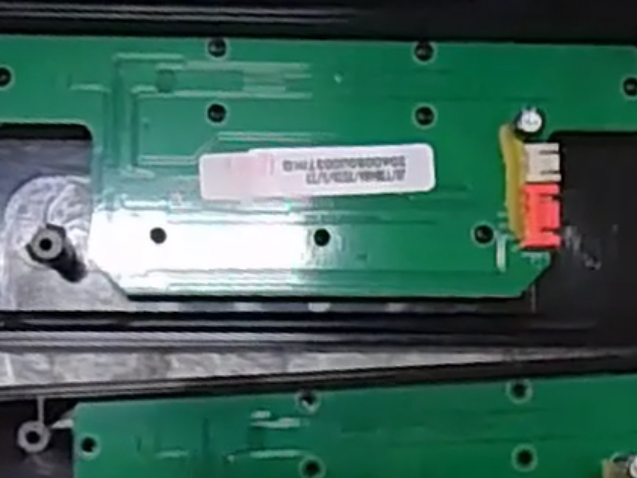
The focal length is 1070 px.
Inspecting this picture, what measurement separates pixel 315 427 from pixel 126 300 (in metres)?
0.048

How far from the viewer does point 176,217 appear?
221 millimetres

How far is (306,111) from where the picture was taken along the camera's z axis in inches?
8.98

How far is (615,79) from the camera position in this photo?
234 millimetres

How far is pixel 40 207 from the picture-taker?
226 millimetres

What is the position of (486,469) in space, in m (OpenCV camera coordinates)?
(0.034, 0.047, 0.219)

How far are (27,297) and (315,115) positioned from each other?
2.83 inches

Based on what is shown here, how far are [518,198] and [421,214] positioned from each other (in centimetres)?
2.0

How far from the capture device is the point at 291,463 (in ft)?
0.707

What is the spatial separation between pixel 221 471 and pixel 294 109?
77 millimetres

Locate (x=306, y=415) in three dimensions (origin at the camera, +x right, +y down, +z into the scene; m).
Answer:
(-0.003, 0.036, 0.218)

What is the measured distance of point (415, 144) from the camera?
0.748 feet

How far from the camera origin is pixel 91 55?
0.738 ft

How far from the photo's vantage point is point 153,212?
0.726ft

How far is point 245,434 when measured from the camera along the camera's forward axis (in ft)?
0.707

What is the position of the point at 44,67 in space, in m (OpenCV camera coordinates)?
(-0.058, -0.036, 0.224)
